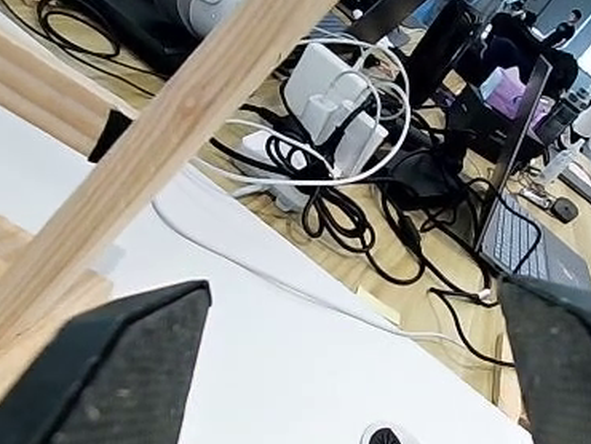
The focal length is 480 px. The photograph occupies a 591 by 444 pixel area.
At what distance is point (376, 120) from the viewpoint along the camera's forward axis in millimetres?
519

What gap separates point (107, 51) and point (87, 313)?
19.01 inches

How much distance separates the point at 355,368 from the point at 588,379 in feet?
0.984

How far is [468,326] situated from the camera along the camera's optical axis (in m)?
0.493

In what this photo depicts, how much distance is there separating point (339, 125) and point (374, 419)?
312 millimetres

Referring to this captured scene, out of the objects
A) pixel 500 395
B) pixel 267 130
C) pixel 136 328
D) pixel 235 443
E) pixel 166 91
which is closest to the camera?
pixel 136 328

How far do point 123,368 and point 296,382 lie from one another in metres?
0.260

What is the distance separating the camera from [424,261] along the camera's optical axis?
1.760 feet

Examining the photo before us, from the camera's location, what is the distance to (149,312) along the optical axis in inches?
3.12

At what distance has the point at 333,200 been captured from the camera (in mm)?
476

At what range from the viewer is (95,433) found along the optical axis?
0.207 feet

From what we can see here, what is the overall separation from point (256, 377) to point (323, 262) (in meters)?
0.158

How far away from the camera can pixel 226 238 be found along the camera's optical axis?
0.383 metres

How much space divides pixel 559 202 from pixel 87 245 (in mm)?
1115

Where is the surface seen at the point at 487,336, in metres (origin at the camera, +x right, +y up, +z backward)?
(0.209, -0.124, -0.499)

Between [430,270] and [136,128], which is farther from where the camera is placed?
[430,270]

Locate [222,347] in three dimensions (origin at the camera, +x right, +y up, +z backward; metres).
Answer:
(-0.045, -0.079, -0.308)

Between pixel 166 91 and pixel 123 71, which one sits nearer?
pixel 166 91

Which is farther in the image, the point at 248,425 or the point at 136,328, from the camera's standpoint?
the point at 248,425

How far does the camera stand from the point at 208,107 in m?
0.186

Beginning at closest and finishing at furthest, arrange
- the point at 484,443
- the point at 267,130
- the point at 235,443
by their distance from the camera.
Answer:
the point at 235,443 → the point at 484,443 → the point at 267,130

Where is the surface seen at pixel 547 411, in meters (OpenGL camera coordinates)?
(0.043, -0.032, -0.076)

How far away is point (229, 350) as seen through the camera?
1.009ft
